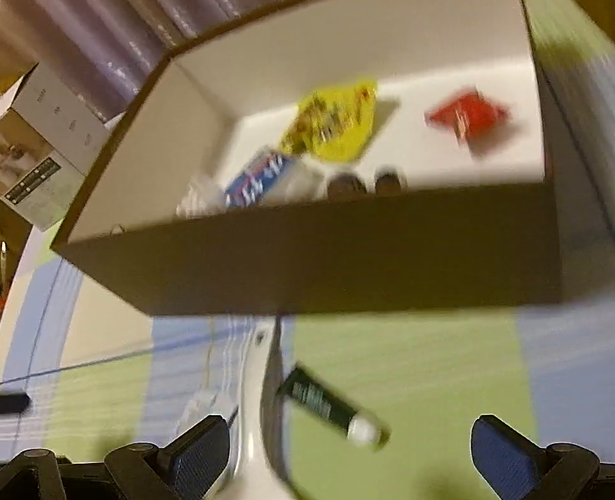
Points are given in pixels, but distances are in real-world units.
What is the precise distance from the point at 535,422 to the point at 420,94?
273 mm

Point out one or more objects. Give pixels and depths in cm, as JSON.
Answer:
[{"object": "yellow packet", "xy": [338, 121], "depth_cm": 37.7}, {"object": "white carton", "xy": [27, 154], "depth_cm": 51.5}, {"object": "white cap", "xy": [362, 430], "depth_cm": 22.8}, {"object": "white spoon", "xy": [257, 472], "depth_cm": 23.8}, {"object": "blue-and-white packet", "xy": [257, 180], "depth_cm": 36.0}, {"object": "red packet", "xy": [465, 116], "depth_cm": 30.4}]

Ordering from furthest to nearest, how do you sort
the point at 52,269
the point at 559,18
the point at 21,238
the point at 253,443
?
1. the point at 21,238
2. the point at 52,269
3. the point at 559,18
4. the point at 253,443

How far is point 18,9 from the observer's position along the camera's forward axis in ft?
3.989

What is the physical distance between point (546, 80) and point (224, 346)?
0.306m

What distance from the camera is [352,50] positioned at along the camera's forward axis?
0.384 m

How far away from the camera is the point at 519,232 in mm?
172

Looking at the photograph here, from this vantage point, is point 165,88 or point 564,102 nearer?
point 564,102

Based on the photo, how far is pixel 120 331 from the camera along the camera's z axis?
0.392 metres

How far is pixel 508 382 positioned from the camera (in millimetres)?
213

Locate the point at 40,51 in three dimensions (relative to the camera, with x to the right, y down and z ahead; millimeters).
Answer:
(-906, -698, 1343)

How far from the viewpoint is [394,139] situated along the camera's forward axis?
355 mm

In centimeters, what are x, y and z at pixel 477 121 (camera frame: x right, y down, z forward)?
(11.1, -8.8, 29.8)

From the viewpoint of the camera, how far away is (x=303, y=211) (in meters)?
0.197

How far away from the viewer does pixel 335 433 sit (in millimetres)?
244

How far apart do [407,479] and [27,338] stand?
46.1 cm

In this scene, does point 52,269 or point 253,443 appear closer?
point 253,443

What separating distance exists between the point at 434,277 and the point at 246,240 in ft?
0.297
